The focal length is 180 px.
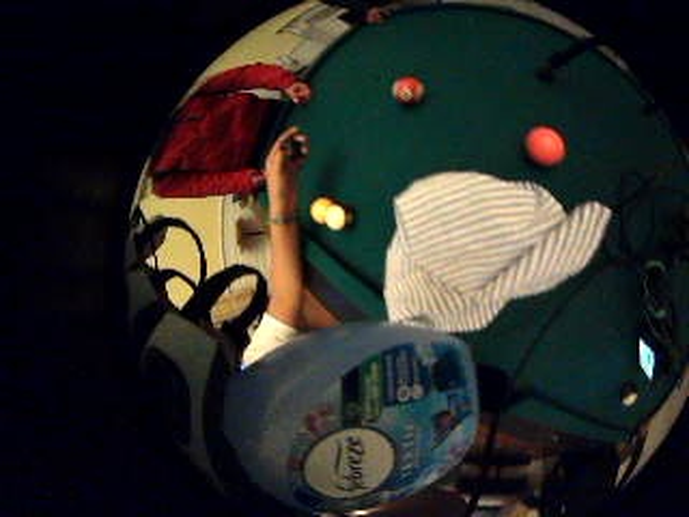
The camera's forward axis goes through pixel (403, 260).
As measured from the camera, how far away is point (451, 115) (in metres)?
0.23

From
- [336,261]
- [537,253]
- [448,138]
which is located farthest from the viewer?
[336,261]

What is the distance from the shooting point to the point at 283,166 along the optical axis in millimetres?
267

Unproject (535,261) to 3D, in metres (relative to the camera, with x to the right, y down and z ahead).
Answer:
(0.153, 0.001, 0.169)

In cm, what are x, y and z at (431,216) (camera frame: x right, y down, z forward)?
(3.7, -5.8, 22.7)

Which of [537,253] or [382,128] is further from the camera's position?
[382,128]

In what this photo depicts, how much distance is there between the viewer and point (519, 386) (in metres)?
0.23

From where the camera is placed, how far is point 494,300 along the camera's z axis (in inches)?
8.18

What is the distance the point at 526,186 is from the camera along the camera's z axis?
17.8cm

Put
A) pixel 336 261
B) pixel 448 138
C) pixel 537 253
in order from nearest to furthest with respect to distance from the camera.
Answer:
pixel 537 253
pixel 448 138
pixel 336 261

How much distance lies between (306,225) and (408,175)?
0.32 metres

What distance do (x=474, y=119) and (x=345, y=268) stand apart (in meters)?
0.38

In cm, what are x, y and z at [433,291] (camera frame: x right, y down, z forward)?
(4.1, 4.3, 23.9)

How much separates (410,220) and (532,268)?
17.3cm

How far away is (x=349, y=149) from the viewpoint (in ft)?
1.11

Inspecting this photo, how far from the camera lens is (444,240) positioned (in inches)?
8.84

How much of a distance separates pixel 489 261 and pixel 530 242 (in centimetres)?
5.6

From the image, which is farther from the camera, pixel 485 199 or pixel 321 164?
pixel 321 164

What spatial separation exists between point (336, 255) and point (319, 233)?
0.08 meters

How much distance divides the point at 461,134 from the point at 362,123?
0.760 ft

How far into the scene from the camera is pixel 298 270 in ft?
1.25

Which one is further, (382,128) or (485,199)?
(382,128)

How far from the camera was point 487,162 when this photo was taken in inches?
8.74
